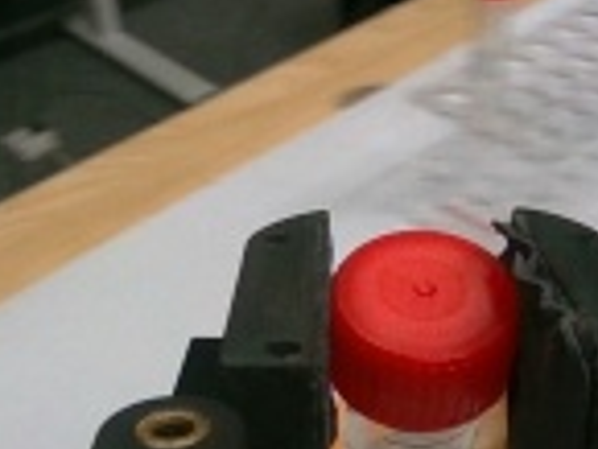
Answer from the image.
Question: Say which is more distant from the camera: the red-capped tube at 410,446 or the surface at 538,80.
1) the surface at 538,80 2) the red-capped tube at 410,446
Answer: 1

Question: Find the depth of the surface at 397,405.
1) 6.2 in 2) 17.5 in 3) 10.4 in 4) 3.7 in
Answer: 4

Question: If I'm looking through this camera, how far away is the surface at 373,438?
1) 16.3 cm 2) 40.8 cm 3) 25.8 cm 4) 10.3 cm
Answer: 4

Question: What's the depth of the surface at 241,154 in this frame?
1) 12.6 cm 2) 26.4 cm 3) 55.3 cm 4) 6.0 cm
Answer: 3

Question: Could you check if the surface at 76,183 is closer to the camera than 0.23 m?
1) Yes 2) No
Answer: 2

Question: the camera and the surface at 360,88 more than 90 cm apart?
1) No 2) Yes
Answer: 1

